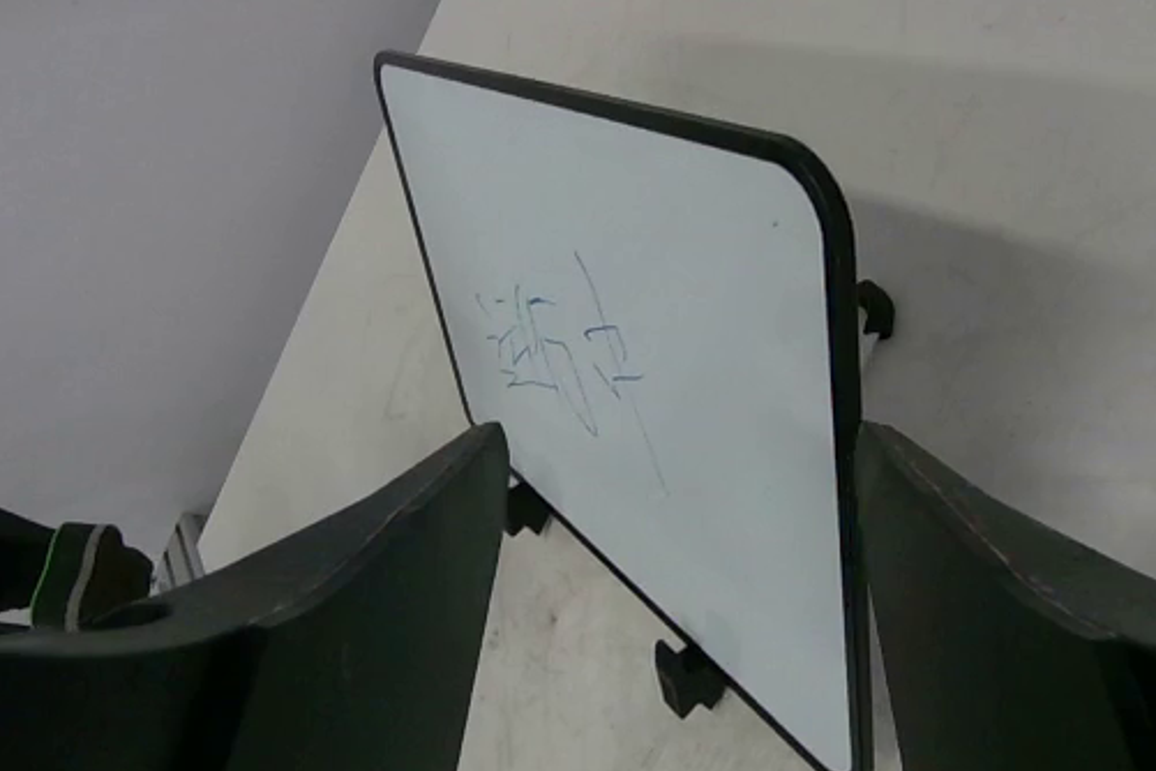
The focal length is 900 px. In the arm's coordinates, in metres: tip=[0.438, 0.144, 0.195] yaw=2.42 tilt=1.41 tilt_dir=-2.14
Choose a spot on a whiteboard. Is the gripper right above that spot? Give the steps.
Whiteboard: at (640, 266)
Where the gripper would land: (1103, 598)
Gap right in the picture ≈ -0.067 m
Gap up in the picture ≈ 0.086 m
Picture right, in the arm's axes = (cos(yaw), sin(yaw)) = (cos(2.42), sin(2.42)) = (-0.751, 0.661)
Picture up, in the arm's axes = (-sin(yaw), cos(yaw)) = (-0.661, -0.751)
Move = gap right · picture right + gap up · picture up = -0.067 · (-0.751, 0.661) + 0.086 · (-0.661, -0.751) = (-0.007, -0.109) m
Target = tip + move = (0.438, 0.144) + (-0.007, -0.109) = (0.431, 0.035) m
Length of the move = √((-0.007)² + (-0.109)²) = 0.109 m
Lined up (within 0.02 m)? 0.109 ≥ 0.02, so no
